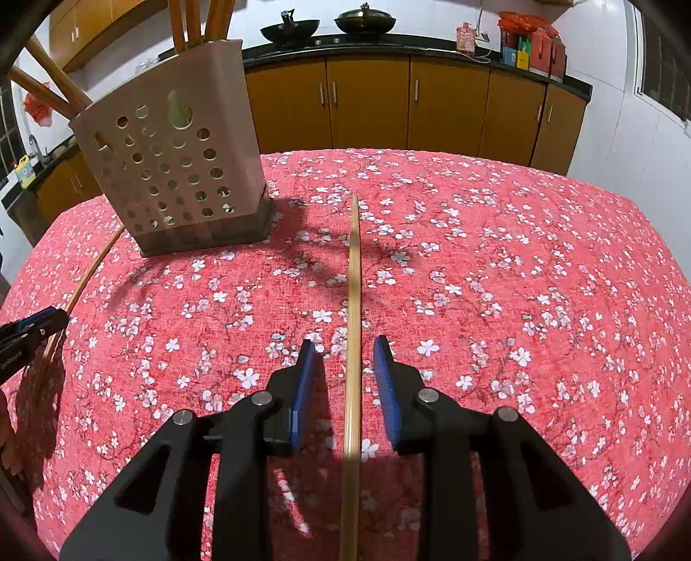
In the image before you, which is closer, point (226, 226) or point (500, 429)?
point (500, 429)

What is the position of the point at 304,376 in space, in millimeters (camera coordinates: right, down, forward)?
(-15, 35, 92)

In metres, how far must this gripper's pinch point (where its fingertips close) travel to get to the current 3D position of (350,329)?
0.01

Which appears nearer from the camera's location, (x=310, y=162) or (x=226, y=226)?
(x=226, y=226)

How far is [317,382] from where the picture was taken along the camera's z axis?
0.12 metres

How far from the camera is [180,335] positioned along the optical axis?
0.455ft

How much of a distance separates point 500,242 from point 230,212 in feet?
0.66

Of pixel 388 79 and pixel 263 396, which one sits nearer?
pixel 263 396

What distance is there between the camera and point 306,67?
898mm

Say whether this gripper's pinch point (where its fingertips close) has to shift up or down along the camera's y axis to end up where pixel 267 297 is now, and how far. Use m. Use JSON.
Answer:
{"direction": "up", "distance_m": 0.026}

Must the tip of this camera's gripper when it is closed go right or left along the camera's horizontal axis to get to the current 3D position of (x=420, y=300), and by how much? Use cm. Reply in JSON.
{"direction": "right", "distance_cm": 4.2}

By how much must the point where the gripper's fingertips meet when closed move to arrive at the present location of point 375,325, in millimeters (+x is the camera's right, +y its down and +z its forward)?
(15, -13, 11)

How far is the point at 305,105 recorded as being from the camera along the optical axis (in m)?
1.05

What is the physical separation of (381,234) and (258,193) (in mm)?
95

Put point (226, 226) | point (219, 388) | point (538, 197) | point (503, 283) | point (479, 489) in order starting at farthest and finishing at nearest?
point (538, 197), point (226, 226), point (503, 283), point (219, 388), point (479, 489)

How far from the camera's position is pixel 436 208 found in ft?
0.68

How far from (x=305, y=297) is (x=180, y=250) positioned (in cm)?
12.4

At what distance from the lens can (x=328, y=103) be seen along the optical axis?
3.429 feet

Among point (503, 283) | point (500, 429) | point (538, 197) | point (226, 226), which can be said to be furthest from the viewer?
point (538, 197)

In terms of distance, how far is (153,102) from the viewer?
0.10 meters

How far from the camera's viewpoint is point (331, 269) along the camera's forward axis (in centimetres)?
16.8

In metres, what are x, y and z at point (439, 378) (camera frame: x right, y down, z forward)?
(0.046, 0.048, 0.118)

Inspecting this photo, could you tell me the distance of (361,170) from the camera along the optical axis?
10.01 inches

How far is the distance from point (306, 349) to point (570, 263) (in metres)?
0.21

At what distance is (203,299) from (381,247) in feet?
0.41

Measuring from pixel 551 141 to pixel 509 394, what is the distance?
1743 mm

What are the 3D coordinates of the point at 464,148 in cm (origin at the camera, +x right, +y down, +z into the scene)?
(64.0, -70.9, 120.7)
